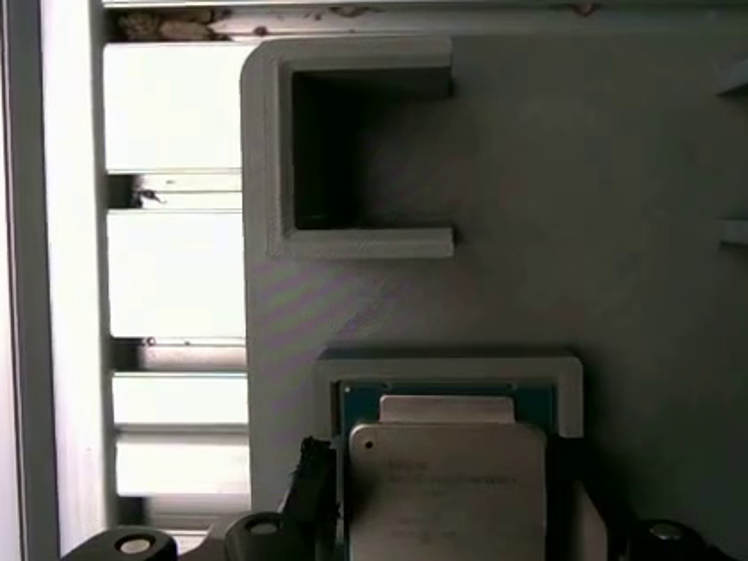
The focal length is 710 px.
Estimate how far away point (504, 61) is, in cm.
15.9
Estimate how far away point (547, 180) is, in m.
0.159
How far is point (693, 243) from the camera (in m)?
0.159
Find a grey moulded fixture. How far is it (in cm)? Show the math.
Pixel: (316, 97)
Endpoints: (346, 40), (348, 259)
Size in pixels = sqrt((348 - 346)^2 + (259 - 40)^2) = 219 px
Actual size: about 3.9 cm
Depth = focal length * actual size / size in pixels = 710 * 3.9 / 219 = 12.6 cm
